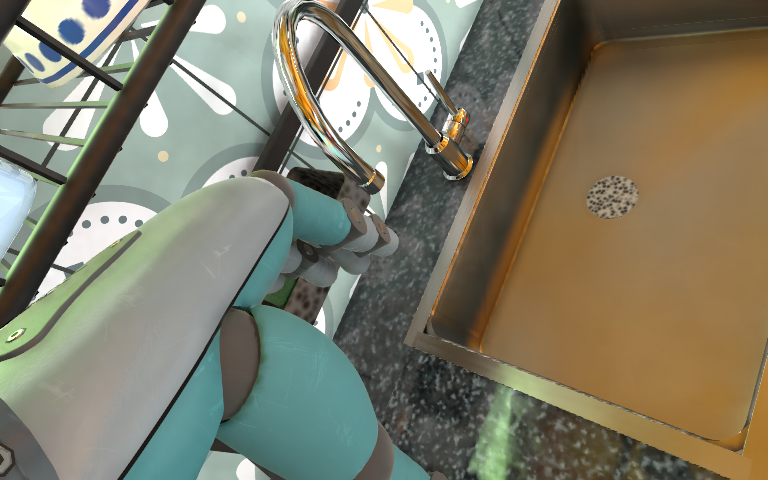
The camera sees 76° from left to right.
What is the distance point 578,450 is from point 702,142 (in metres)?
0.53

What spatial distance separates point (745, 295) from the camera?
25.69 inches

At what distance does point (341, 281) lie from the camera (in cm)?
79.7

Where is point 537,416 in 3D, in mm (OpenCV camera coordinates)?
(180, 207, 576)

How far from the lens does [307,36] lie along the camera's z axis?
2.188 ft

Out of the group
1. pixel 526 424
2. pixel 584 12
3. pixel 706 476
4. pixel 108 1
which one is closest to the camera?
pixel 108 1

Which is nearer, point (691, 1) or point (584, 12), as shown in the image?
point (691, 1)

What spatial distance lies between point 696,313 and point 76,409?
2.536 ft

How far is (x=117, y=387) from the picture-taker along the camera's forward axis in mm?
73

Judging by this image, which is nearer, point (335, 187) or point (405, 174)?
point (335, 187)

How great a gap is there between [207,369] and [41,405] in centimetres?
2.4

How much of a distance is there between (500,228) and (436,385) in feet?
0.95

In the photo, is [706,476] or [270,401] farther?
[706,476]

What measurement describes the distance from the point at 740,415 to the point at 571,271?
28.8 centimetres

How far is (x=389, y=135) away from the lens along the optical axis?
81.9 centimetres

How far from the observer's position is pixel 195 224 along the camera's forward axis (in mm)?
106

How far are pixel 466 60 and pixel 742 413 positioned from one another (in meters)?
0.68

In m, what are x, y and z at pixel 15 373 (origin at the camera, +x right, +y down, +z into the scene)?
(-0.054, 0.020, 0.072)

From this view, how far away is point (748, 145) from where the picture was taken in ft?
2.38

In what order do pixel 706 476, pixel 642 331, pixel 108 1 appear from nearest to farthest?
pixel 108 1 → pixel 706 476 → pixel 642 331

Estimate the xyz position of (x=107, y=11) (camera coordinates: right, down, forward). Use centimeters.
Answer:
(-14.6, -12.1, 26.0)

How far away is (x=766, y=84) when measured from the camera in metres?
0.75

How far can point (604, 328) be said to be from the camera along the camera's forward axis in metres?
0.73
